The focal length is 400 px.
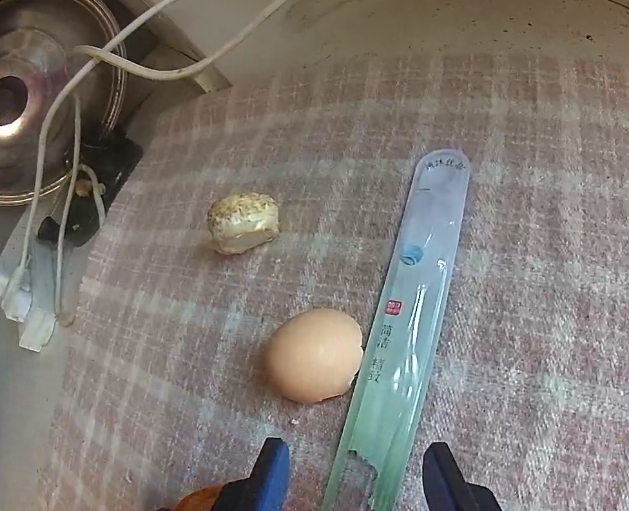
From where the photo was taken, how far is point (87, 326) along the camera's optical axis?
0.287 meters

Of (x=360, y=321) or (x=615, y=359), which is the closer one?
(x=615, y=359)

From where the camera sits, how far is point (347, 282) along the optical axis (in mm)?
183

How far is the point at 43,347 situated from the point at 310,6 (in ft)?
1.374

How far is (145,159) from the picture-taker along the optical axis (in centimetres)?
34.5

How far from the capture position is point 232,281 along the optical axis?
0.220 meters

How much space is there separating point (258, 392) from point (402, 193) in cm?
11.9

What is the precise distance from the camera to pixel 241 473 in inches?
6.42

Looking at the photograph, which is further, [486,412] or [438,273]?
[438,273]

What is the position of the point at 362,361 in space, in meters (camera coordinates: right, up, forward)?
(0.020, -0.044, 0.159)

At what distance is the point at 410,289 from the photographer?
0.163 m

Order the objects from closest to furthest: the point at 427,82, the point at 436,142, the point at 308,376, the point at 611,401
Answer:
the point at 611,401, the point at 308,376, the point at 436,142, the point at 427,82

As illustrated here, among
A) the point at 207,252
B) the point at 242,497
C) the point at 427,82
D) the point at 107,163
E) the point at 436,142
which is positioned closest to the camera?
the point at 242,497

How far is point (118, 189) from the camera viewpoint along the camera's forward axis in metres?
0.363

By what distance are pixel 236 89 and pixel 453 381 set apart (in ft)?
0.892

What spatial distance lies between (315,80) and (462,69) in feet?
0.335

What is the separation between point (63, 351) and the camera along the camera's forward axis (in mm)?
320

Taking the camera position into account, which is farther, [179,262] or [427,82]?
[179,262]

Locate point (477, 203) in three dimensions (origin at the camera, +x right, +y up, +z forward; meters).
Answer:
(0.072, 0.026, 0.169)

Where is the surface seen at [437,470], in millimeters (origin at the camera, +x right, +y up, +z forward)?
(31, -54, 86)

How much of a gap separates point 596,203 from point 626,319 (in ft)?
0.177

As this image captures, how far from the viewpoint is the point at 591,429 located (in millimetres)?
104

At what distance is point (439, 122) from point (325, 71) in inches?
4.02
